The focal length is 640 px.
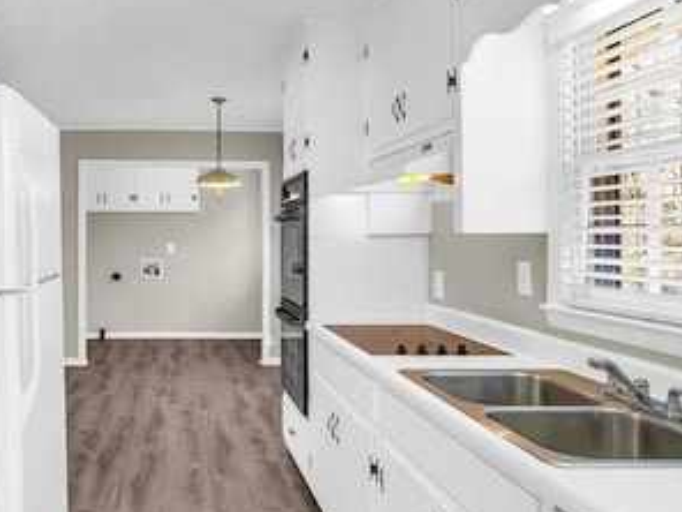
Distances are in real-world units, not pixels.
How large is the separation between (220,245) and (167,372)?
206 centimetres

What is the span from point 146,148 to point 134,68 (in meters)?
2.48

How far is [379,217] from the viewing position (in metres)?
3.35

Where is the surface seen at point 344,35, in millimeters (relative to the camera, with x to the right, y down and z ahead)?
(-4, -1137, 3354)

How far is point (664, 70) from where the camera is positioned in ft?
6.26

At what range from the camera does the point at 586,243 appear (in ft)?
7.54

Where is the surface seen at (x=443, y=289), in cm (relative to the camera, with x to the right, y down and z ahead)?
(44, 15, 326)

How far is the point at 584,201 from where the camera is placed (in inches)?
90.2

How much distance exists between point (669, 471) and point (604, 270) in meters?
1.05

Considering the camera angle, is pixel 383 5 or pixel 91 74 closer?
pixel 383 5

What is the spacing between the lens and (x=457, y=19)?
7.26 feet

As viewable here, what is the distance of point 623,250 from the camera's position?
2074 millimetres

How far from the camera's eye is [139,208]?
23.4 ft

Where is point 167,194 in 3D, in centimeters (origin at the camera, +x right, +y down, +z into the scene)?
(-202, -71, 717)

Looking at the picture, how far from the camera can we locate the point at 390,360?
2334mm

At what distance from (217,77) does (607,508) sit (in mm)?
3938

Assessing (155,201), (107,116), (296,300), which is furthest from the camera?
(155,201)

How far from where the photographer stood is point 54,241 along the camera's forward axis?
2217 millimetres

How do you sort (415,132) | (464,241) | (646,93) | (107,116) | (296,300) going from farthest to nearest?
(107,116) > (296,300) > (464,241) > (415,132) > (646,93)

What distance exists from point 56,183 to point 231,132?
4.72 metres

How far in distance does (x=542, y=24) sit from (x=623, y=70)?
357mm

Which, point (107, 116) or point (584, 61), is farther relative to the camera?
point (107, 116)

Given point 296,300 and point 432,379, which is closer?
point 432,379
